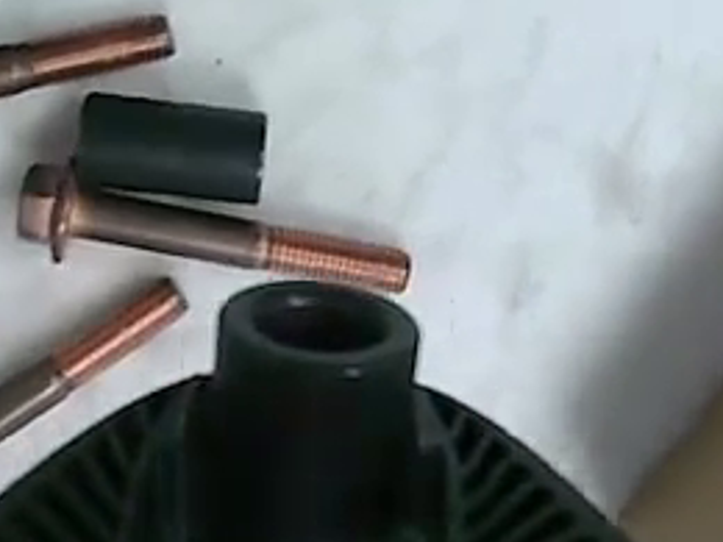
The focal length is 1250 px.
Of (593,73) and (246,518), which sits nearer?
(246,518)

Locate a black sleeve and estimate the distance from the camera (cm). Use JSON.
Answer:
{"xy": [312, 507], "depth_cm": 12.2}

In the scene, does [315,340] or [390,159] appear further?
[390,159]

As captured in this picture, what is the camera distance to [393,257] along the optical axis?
0.239 m

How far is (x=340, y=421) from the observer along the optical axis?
0.118 m

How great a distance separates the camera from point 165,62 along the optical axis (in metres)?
0.235

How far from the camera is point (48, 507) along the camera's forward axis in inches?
4.31

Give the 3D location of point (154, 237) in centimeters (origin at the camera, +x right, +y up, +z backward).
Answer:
(-3.9, 0.6, -23.2)

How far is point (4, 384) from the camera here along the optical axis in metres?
0.242

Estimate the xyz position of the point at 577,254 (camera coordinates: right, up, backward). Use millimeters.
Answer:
(42, 3, -247)

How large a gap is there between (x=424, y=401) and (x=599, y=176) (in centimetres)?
12.4

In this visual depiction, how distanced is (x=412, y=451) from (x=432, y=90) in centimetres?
12.5

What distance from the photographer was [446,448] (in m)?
0.120

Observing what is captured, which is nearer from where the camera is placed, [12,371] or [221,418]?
[221,418]

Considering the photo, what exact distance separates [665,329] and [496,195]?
0.044m

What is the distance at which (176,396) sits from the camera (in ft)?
0.426

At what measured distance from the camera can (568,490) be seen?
11.4 cm
